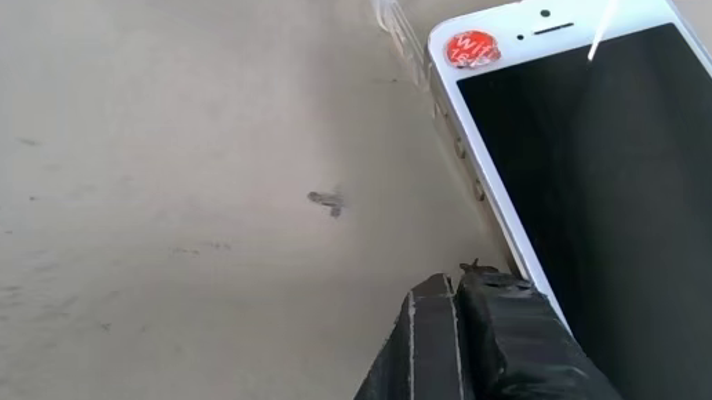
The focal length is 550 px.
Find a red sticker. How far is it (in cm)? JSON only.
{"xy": [472, 47], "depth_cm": 11.4}
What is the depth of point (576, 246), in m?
0.099
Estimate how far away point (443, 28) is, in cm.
11.5
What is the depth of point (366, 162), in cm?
11.7
